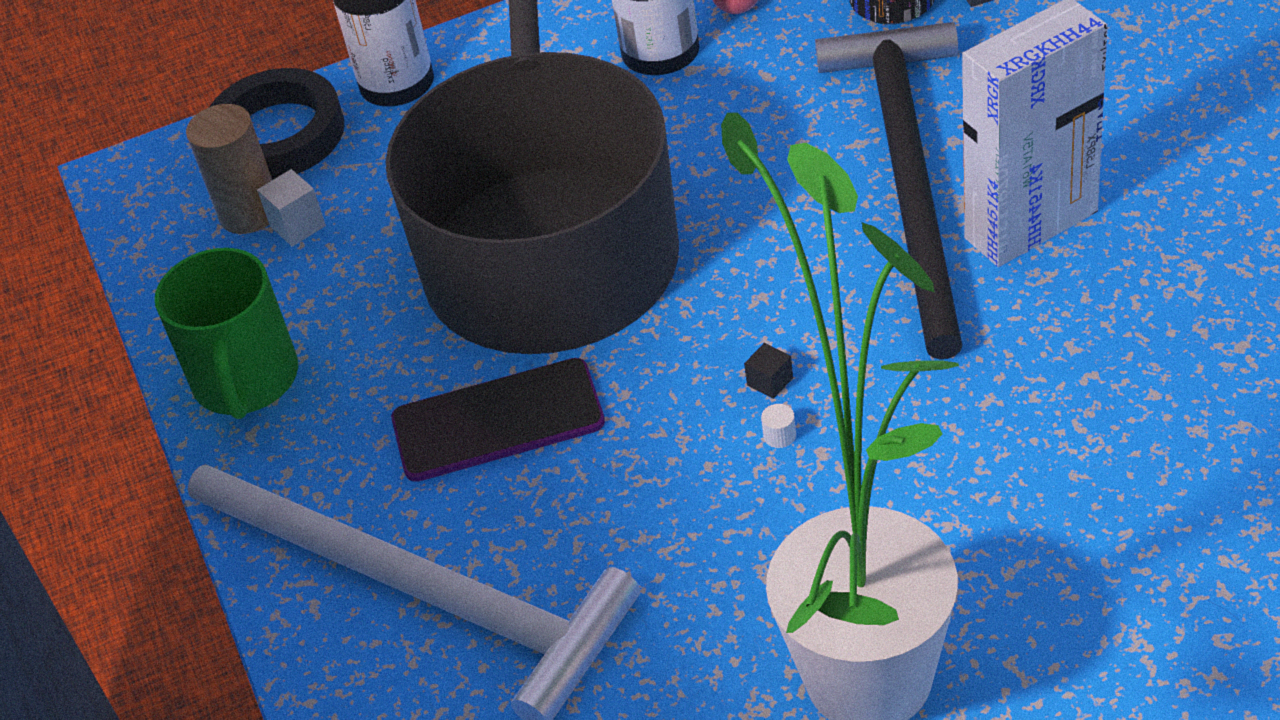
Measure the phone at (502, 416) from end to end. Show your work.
Real span ~ 14.1 cm
Opposite edges: (398, 446), (595, 391)
Span in the image = sqrt((595 - 398)**2 + (446 - 391)**2) = 205 px
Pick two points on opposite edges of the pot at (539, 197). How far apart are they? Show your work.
Real span ~ 22.4 cm
Opposite edges: (434, 312), (644, 84)
Span in the image = sqrt((644 - 434)**2 + (312 - 84)**2) = 310 px
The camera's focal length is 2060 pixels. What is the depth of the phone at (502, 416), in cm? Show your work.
Depth = focal length * real span / span in the image = 2060 * 14.1 / 205 = 141.7 cm
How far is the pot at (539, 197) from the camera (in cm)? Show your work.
Depth = focal length * real span / span in the image = 2060 * 22.4 / 310 = 148.9 cm
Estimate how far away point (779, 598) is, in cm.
118.5
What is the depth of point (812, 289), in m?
1.035
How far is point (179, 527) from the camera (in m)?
2.354
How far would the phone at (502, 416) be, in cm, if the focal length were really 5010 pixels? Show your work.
Depth = focal length * real span / span in the image = 5010 * 14.1 / 205 = 344.6 cm
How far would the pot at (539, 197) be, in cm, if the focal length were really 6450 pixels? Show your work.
Depth = focal length * real span / span in the image = 6450 * 22.4 / 310 = 466.1 cm
